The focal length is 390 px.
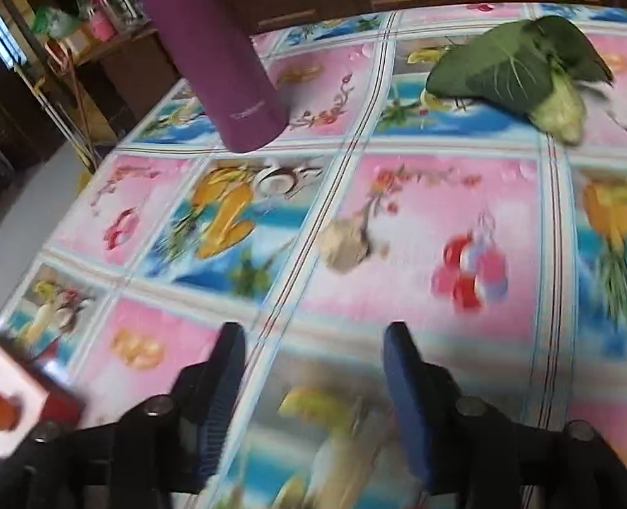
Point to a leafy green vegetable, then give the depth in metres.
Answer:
(518, 70), 0.207 metres

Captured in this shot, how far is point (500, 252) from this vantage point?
0.187m

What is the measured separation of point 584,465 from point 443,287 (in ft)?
0.449

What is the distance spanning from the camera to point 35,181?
2.800m

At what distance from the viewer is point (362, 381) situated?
17.4 centimetres

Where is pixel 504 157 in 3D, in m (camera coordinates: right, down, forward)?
(0.124, -0.062, 0.225)

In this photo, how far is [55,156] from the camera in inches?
116.05

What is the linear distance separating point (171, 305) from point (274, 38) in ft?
1.151

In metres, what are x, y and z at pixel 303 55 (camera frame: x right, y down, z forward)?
(-0.011, -0.211, 0.375)

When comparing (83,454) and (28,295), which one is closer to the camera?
(83,454)

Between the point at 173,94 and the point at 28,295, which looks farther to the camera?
the point at 173,94

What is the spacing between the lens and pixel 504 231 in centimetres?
19.4

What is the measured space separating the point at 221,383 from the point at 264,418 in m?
0.099

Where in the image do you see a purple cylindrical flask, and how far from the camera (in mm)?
(203, 28), 238 mm

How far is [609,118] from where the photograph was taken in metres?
0.212

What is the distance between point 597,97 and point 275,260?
0.275m

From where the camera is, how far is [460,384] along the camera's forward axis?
0.513 ft

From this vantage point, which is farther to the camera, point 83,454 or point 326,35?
point 326,35

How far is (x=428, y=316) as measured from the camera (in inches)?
7.16
